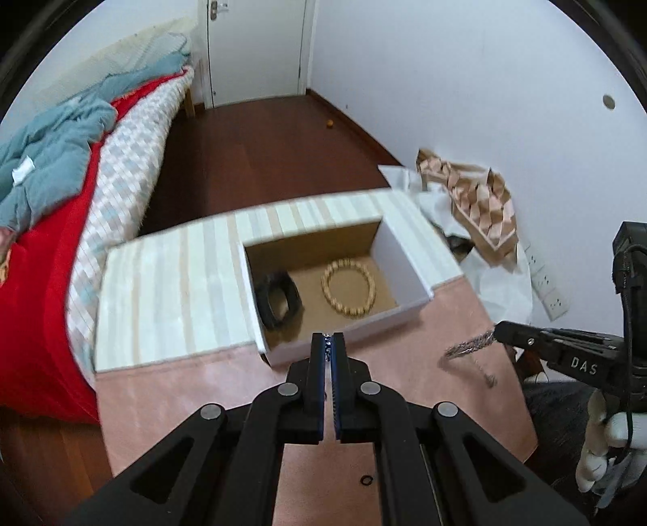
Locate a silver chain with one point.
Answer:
(468, 345)

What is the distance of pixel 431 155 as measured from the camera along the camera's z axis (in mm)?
872

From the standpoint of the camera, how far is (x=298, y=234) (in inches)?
10.77

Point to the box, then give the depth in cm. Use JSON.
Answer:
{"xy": [313, 293], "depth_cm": 31.3}

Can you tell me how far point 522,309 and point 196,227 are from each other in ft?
3.011

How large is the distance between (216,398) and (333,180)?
3.690 ft

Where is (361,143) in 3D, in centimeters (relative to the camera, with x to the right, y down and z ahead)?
(23.3, -84.5, 143.1)

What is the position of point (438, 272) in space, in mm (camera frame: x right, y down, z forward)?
(175, -3, 355)

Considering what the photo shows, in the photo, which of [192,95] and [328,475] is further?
[192,95]

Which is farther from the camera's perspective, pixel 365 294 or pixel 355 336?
pixel 365 294

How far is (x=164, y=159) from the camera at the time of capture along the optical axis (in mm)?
1181

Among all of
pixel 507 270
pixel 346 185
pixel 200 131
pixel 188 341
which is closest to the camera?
pixel 188 341

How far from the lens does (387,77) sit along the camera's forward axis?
3.222ft

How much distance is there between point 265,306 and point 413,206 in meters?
0.333

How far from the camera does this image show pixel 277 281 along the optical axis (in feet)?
0.925

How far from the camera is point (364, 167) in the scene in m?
1.273

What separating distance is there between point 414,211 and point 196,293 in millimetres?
382

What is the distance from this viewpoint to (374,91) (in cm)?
114.0

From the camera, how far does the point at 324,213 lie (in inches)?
15.46
